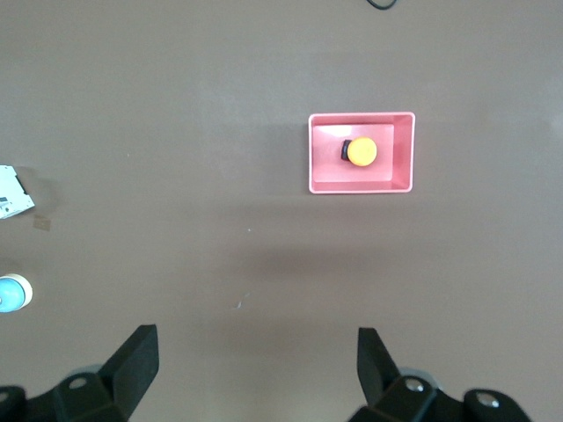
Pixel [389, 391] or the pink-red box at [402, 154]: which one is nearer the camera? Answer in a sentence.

Checking pixel [389, 391] against the pink-red box at [402, 154], the one with less depth is pixel [389, 391].

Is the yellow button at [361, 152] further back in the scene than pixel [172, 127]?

no

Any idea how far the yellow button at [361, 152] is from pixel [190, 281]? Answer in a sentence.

Between the yellow button at [361, 152] and pixel [190, 281], the distance is 35.5 cm.

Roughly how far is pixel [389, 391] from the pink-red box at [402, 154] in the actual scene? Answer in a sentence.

From pixel [389, 391] to the pink-red box at [402, 154] it is 44.6 cm.

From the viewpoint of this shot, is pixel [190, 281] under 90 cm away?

yes

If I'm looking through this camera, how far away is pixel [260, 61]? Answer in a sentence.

As far as I can tell, pixel [260, 61] is 52.2 cm from the camera.

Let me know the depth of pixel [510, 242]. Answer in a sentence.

In this image, the depth of pixel [510, 242] is roughly 55.6 cm.

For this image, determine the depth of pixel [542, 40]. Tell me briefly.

The z-distance from the camera to pixel [542, 40] is 50.3 cm.

